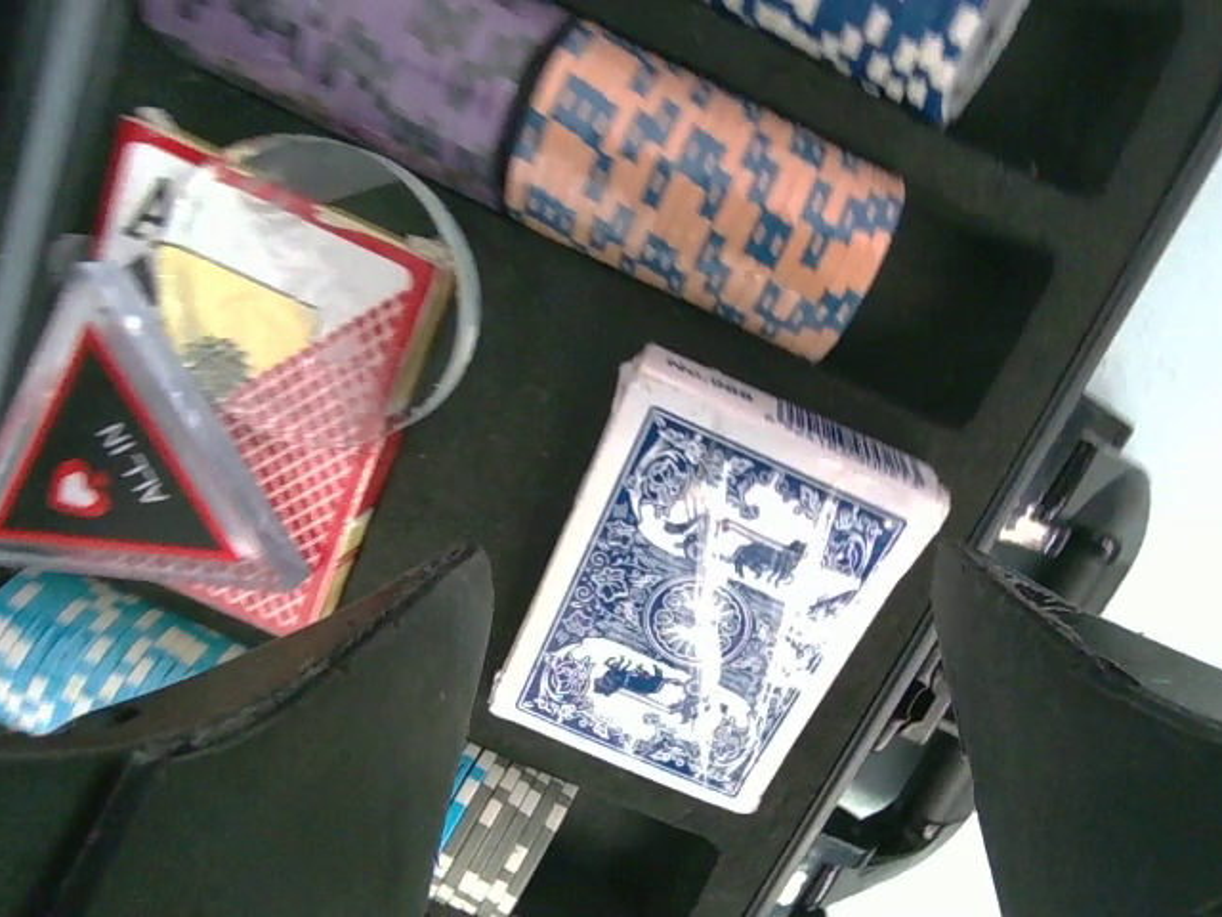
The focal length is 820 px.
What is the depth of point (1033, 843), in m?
0.102
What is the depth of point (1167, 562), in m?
0.235
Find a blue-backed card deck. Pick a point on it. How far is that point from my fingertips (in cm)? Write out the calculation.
Where the fingertips would meet: at (709, 559), depth ~ 14.9 cm
Blue-backed card deck: at (757, 520), depth ~ 17.1 cm
Forward = object depth - fingertip depth = 17.1 - 14.9 = 2.2 cm
Right of the fingertips ~ 1.0 cm
Down from the fingertips ~ -0.6 cm
Straight-line distance = sqrt(forward**2 + right**2 + down**2) = sqrt(2.2**2 + 1.0**2 + (-0.6)**2) = 2.5 cm
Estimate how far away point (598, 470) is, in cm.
16.8
